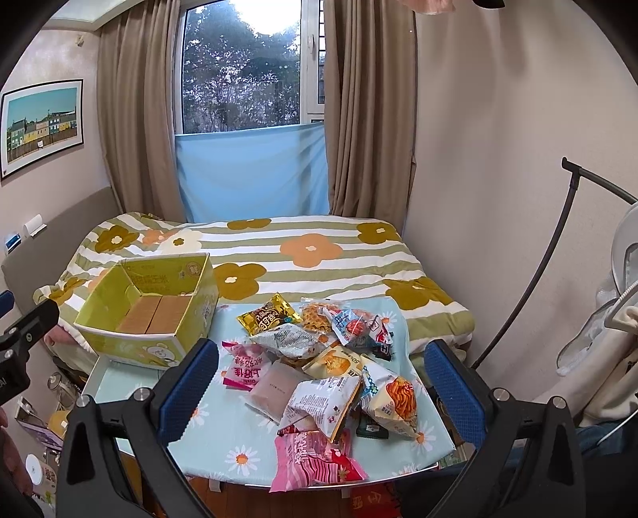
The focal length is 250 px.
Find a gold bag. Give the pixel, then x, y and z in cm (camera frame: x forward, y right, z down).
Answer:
[268, 317], at (48.0, -10.1, 9.0)

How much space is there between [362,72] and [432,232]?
983 mm

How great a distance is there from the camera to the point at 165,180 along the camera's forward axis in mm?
1367

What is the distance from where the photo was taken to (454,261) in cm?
99.0

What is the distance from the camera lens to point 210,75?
112.7cm

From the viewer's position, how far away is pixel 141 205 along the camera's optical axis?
1445mm

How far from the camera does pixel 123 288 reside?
0.519m

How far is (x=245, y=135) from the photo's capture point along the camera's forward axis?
54.70 inches

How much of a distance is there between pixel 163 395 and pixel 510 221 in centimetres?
90.2

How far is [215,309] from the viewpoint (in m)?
0.540

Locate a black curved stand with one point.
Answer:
(534,279)

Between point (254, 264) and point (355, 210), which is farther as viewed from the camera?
point (355, 210)

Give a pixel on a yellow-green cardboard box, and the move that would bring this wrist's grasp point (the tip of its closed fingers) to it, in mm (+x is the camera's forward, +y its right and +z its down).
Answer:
[132,347], offset (207, -341, 100)

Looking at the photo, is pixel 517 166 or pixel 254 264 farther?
pixel 254 264

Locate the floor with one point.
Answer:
(229,498)

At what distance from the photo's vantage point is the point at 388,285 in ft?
2.907

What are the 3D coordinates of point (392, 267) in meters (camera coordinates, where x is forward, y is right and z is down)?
(1.025, 0.319, -0.021)

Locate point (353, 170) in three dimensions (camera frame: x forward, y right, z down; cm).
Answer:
(139.8, 21.4, -62.3)

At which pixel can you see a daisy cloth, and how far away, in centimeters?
[223, 446], 28.8 centimeters

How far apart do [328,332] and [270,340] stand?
0.493 feet

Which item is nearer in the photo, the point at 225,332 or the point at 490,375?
the point at 225,332

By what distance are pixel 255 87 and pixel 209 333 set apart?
153.7cm
